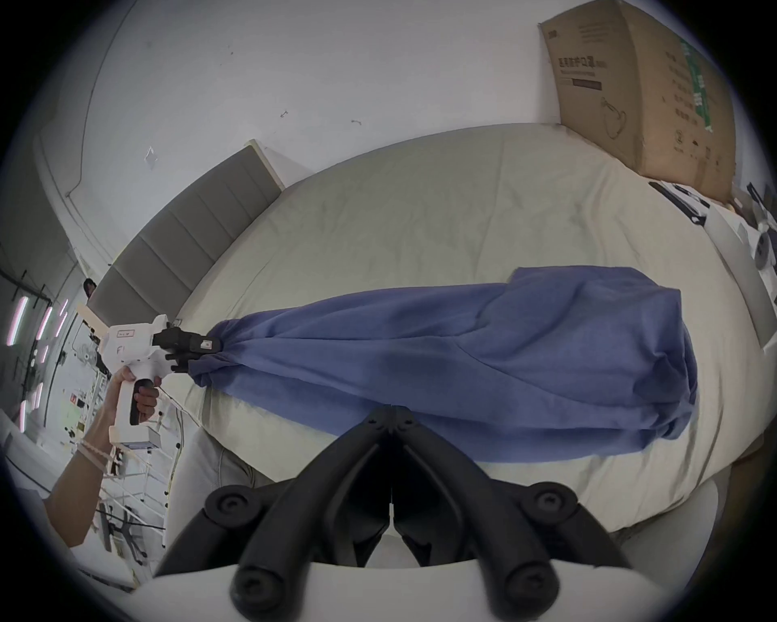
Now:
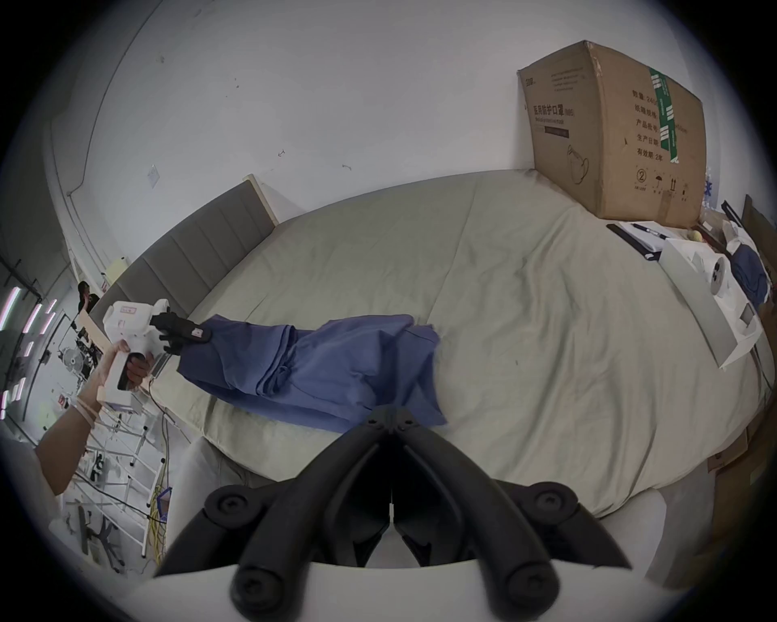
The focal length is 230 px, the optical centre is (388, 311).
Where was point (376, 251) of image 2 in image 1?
[398, 198]
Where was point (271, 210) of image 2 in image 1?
[276, 175]
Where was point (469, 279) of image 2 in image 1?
[519, 223]
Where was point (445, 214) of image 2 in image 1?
[474, 159]
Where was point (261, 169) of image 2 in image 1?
[262, 132]
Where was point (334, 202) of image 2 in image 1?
[344, 161]
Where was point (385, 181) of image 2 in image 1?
[399, 135]
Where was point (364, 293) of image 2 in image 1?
[388, 242]
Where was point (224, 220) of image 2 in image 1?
[226, 187]
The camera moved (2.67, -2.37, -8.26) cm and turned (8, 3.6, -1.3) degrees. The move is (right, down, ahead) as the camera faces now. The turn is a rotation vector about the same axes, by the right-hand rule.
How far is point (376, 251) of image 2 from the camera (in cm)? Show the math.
In image 1: (398, 198)
Lens distortion: too large to triangulate
Depth by eye ≈ 55.5 cm
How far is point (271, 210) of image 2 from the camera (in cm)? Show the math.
In image 1: (276, 175)
Lens distortion: too large to triangulate
Depth by eye ≈ 125.2 cm
